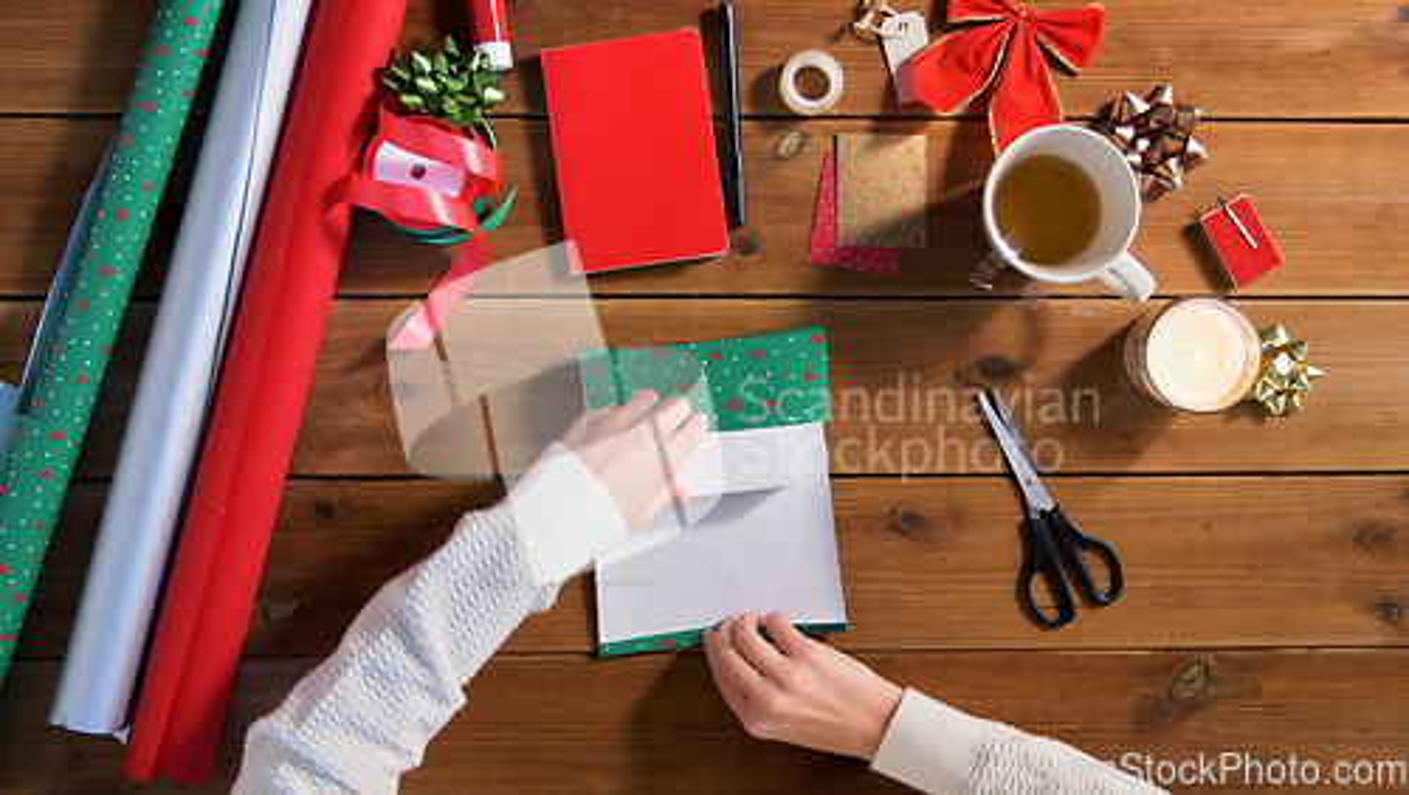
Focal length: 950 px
1. What width must the gripper clear to close on the lit candle near column 1193, row 353? (in centimeters) Number only.
8.5
2. 7 cm of clearance, enough for the red notebook near column 635, row 150? Reply YES or NO.
NO
3. Tell me how wide the white mug near column 1111, row 201 is. (in centimeters) Number only.
9.3
4. Give me the longest visible dimension of the red notebook near column 635, row 150. (in centimeters) Number only.
14.7
